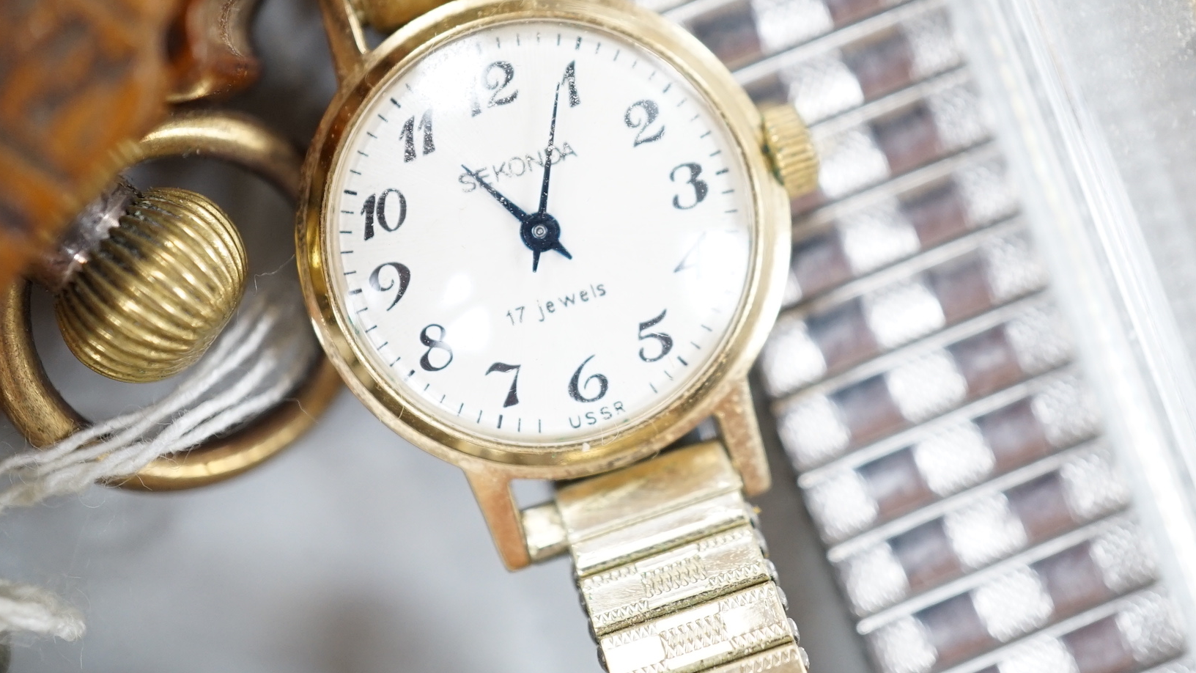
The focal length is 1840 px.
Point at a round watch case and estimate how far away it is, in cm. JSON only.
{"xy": [717, 100], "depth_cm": 8.4}
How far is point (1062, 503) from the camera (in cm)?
9.2
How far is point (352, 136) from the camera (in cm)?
8.4
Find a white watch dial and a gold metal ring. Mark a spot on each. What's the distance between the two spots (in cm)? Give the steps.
White watch dial: pixel (539, 232), depth ≈ 8.4 cm
Gold metal ring: pixel (63, 418), depth ≈ 8.3 cm
Gap in the image plane ≈ 2.3 cm
Depth gap = 8.4 - 8.3 = 0.1 cm
Distance = sqrt(gap in the image plane^2 + depth gap^2) = sqrt(2.3^2 + 0.1^2) = 2.3 cm
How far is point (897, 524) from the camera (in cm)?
9.2
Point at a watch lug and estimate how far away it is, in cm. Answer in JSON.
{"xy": [744, 438], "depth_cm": 8.8}
